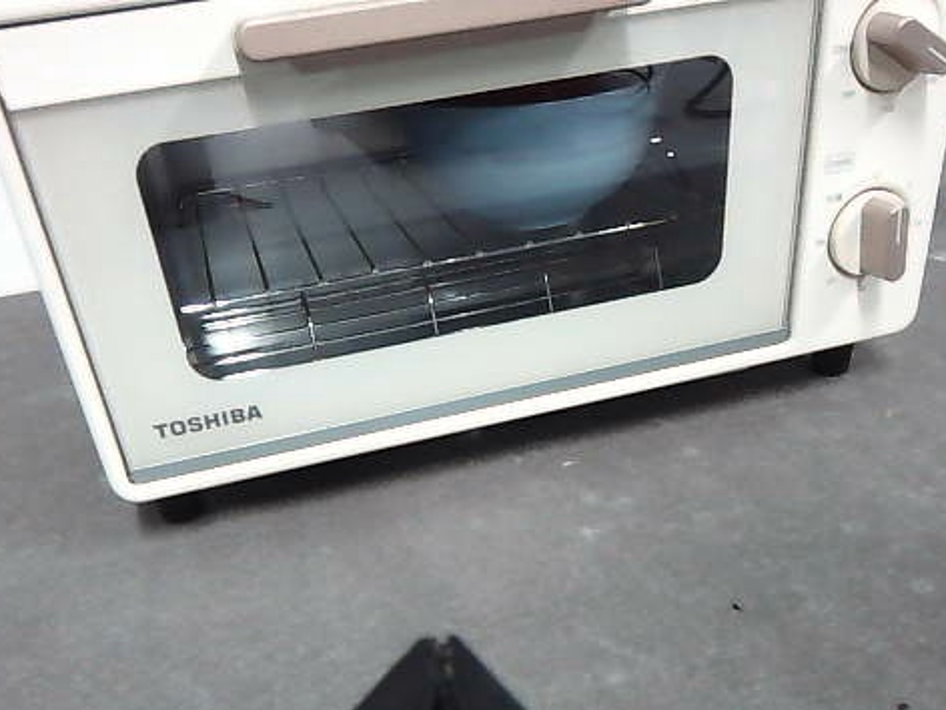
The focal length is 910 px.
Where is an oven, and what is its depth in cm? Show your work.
Location: (445, 219)
Edge pixels: (35, 261), (924, 261)
Apparent size = 924 - 35 = 889 px
True size: about 36.9 cm
Depth = focal length * true size / apparent size = 910 * 36.9 / 889 = 37.8 cm
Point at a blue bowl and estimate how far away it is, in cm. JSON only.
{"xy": [528, 153], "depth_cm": 34.4}
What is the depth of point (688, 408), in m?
0.441
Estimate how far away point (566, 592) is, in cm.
33.3
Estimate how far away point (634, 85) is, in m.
0.339
